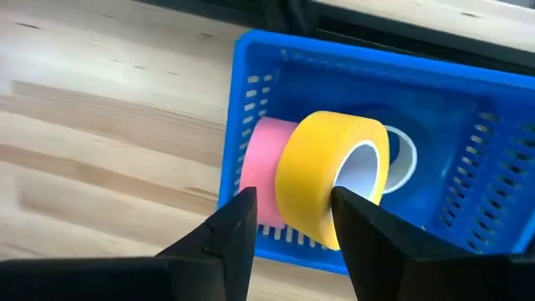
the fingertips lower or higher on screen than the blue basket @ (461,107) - lower
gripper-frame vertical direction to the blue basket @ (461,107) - up
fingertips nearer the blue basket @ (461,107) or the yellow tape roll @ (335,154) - the yellow tape roll
